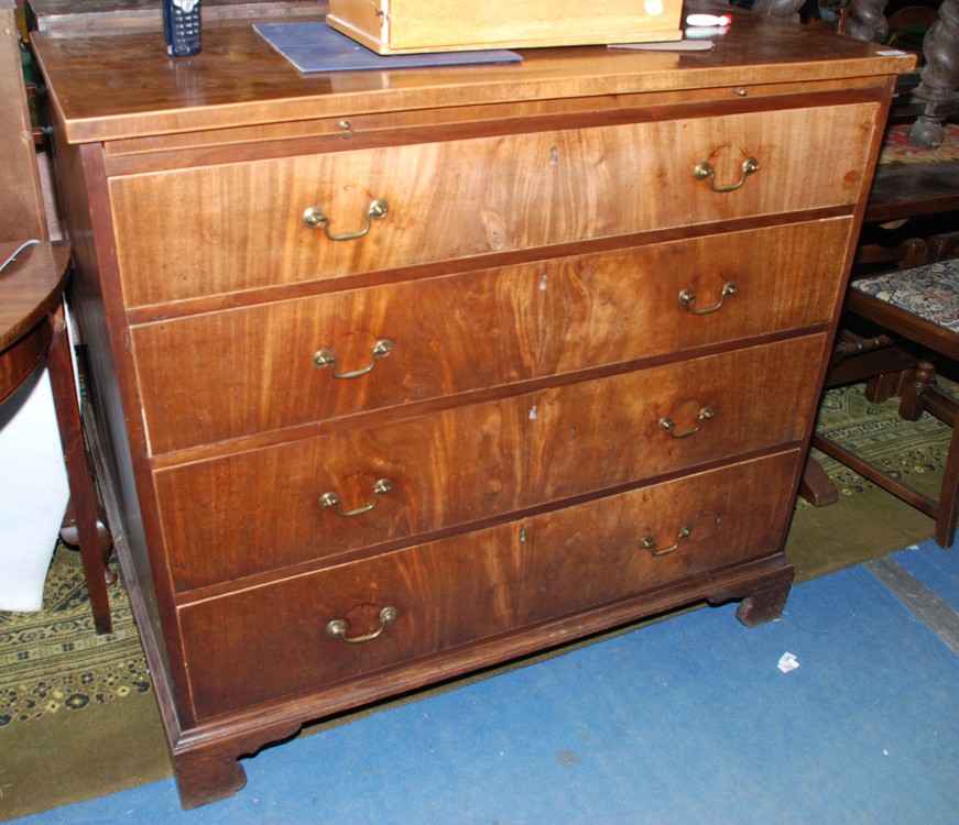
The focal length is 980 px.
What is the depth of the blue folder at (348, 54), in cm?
138.7
